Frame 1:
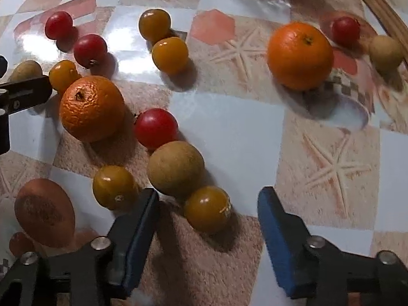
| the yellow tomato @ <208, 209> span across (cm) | 2 |
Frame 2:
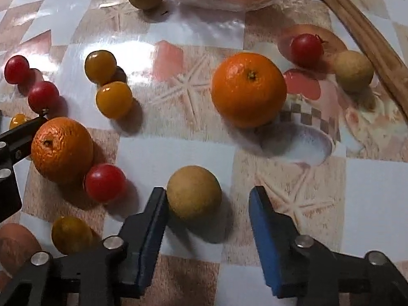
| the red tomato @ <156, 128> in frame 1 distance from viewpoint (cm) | 12 |
